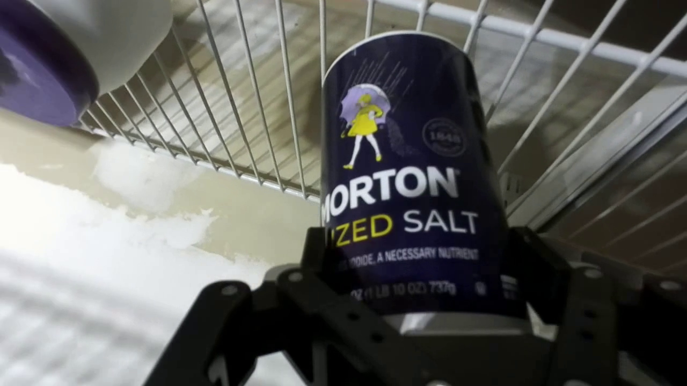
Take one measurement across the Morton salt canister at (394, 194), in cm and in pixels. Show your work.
Physical span: about 6.9 cm
Edge pixels: (321, 210), (493, 173)
Span in the image = sqrt((493 - 321)^2 + (210 - 173)^2) = 176 px
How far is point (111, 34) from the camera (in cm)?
19.2
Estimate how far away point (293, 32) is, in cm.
22.2
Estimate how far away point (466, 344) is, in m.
0.092
